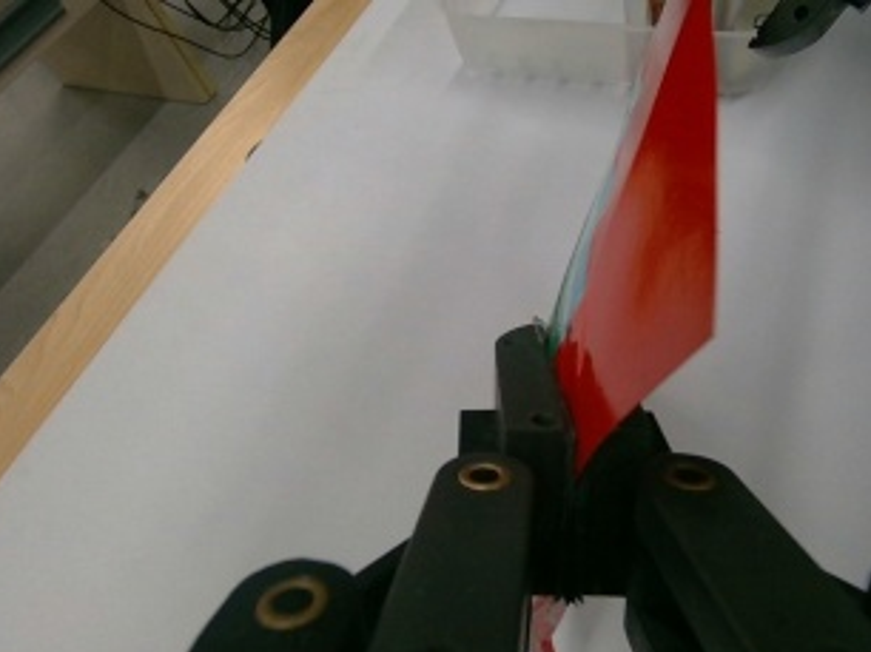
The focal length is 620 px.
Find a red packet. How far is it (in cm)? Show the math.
Location: (633, 320)
Opposite edges: (582, 472), (714, 77)
Size in pixels = sqrt((714 - 582)**2 + (472 - 77)**2) = 416 px
Real size ~ 5.0 cm
Distance from the camera = focal length * real size / size in pixels = 620 * 5.0 / 416 = 7.5 cm
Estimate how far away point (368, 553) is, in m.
0.287
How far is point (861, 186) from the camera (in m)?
0.332
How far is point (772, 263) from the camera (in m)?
0.318
